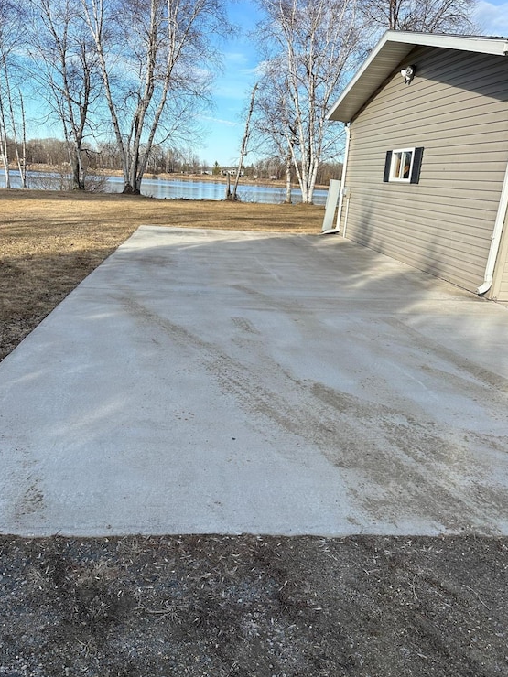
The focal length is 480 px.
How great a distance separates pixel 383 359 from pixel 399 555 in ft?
6.81

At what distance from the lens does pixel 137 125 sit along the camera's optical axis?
22287 mm

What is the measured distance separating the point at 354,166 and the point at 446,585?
1083 centimetres

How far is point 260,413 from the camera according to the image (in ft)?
8.80

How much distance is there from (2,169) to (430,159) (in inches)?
2174

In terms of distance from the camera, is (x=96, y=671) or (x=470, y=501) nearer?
(x=96, y=671)

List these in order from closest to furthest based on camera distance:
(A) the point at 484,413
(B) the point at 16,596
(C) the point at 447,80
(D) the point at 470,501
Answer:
(B) the point at 16,596
(D) the point at 470,501
(A) the point at 484,413
(C) the point at 447,80

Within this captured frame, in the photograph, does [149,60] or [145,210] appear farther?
[149,60]

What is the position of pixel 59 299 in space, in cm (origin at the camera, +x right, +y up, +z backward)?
(-191, 38, -477)

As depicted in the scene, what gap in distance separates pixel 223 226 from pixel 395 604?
38.2 ft

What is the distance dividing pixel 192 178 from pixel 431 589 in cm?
6551

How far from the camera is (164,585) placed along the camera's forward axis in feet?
4.92

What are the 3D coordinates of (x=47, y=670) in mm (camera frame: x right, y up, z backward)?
(-531, -852, -1201)

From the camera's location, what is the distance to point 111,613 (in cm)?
139

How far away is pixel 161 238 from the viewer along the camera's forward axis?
31.1 ft

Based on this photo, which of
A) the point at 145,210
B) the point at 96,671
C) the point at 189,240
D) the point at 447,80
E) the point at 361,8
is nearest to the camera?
the point at 96,671

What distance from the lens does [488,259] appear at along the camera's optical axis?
5.73 metres

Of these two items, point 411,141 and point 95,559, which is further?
point 411,141

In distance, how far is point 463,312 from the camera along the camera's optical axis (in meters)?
5.18

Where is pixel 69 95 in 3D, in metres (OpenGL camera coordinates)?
(-8.52, 11.16, -22.64)

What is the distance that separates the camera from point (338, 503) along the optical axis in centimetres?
196

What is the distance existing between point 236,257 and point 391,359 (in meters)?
4.50

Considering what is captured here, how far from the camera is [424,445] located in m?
2.48
